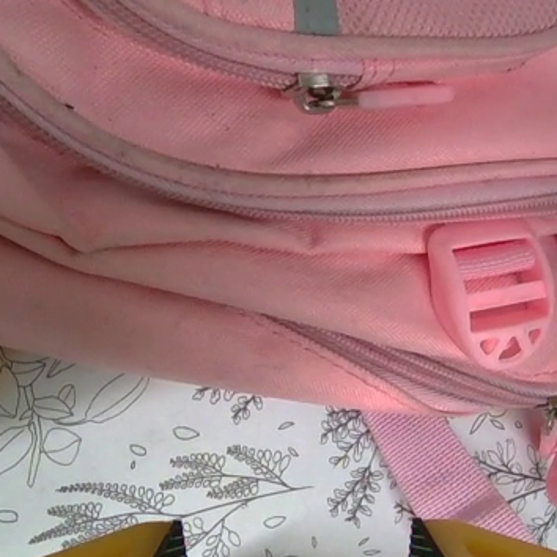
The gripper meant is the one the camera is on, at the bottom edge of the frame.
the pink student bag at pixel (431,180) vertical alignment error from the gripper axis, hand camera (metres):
up: 0.038
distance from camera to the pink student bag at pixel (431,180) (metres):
0.150
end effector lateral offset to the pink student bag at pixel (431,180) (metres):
right: 0.033
